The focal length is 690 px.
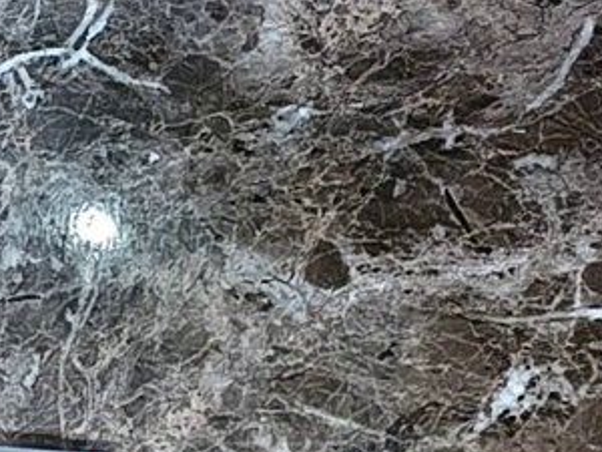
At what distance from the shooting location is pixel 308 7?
24.9cm

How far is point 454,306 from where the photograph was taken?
0.754 ft

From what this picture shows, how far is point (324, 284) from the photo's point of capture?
241 mm

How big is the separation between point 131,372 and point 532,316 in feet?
0.49

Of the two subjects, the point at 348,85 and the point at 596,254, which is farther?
the point at 348,85

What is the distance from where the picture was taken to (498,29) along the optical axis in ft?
0.76

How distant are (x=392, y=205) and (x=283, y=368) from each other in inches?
2.70

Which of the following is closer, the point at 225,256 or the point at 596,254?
the point at 596,254

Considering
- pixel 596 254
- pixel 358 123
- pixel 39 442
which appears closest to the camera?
pixel 596 254

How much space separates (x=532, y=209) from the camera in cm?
22.6

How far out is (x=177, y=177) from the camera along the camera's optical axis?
0.26m

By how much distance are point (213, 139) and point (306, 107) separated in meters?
0.04

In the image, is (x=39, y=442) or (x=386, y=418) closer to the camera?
(x=386, y=418)

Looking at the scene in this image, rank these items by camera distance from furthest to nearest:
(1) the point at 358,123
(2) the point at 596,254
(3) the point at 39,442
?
(3) the point at 39,442 > (1) the point at 358,123 > (2) the point at 596,254

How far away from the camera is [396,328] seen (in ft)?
0.77

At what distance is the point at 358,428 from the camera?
0.769 ft

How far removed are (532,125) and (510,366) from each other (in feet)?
0.27

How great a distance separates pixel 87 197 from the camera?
0.868ft

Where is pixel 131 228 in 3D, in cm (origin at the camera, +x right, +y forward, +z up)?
(-6.5, 25.9, -0.1)

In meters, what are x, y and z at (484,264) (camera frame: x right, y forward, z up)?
(0.062, 0.229, -0.013)

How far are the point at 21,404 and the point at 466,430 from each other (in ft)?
0.58

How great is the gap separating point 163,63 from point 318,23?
6.3 cm

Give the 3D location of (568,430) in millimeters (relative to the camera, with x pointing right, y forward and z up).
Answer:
(93, 217, -69)
